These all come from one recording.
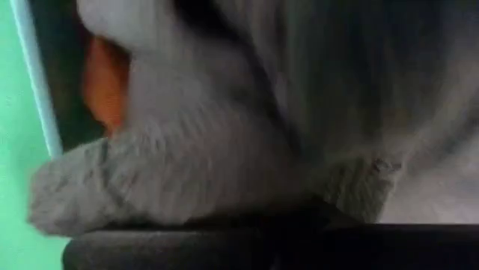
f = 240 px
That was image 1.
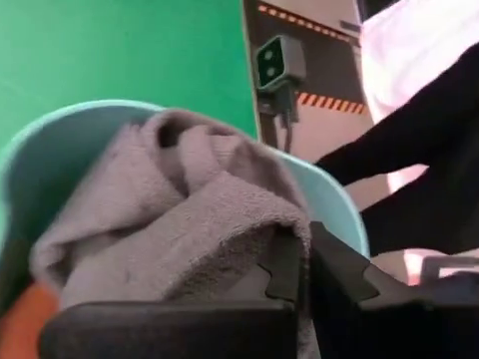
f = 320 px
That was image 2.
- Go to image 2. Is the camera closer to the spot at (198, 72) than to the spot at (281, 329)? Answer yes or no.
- No.
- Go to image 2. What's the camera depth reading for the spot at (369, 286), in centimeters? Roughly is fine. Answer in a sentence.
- The z-distance from the camera to the spot at (369, 286) is 6 centimetres.
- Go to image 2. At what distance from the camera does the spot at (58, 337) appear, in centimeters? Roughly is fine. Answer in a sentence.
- The camera is separated from the spot at (58, 337) by 4 centimetres.
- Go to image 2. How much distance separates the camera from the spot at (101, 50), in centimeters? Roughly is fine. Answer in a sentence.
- The distance between the lens and the spot at (101, 50) is 27 centimetres.
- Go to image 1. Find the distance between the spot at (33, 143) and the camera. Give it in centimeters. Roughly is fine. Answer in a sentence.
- The estimated depth of the spot at (33, 143) from the camera is 12 centimetres.
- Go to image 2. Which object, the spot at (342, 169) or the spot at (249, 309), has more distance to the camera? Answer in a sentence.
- For the spot at (342, 169) versus the spot at (249, 309), the deeper object is the spot at (342, 169).
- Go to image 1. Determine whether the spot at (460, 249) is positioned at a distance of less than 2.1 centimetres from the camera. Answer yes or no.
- No.
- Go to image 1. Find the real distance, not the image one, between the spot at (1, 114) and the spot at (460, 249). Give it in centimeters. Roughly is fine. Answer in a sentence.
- The real-world distance between the spot at (1, 114) and the spot at (460, 249) is approximately 17 centimetres.
